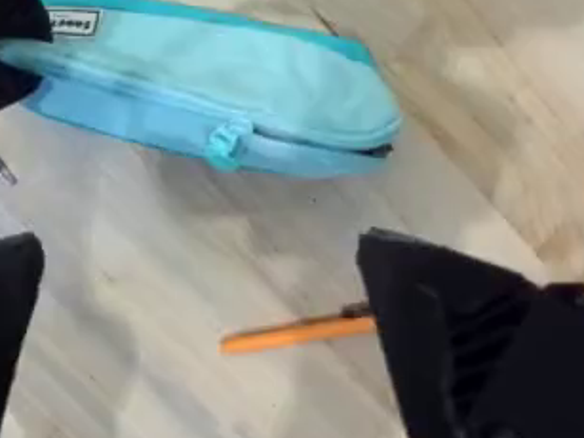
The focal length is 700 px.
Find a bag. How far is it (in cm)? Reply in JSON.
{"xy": [248, 94], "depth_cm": 34.0}
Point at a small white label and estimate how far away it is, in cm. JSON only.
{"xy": [75, 21], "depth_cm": 37.5}
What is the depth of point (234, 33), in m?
0.37
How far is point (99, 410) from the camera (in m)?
0.49
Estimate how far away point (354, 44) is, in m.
0.39
